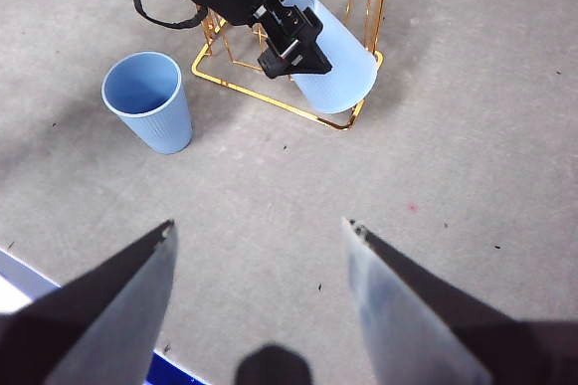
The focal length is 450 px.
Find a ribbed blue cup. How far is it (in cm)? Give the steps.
Position in the image: (143, 91)
Edge pixels: (118, 62), (191, 132)
Apparent size = √((191 − 118)² + (132 − 62)²) = 101 px
Physical size ≈ 11.3 cm
Depth = focal length × physical size / apparent size = 450 × 11.3 / 101 = 50.3 cm
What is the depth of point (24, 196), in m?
0.534
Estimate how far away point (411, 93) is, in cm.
55.7
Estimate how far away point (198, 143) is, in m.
0.550
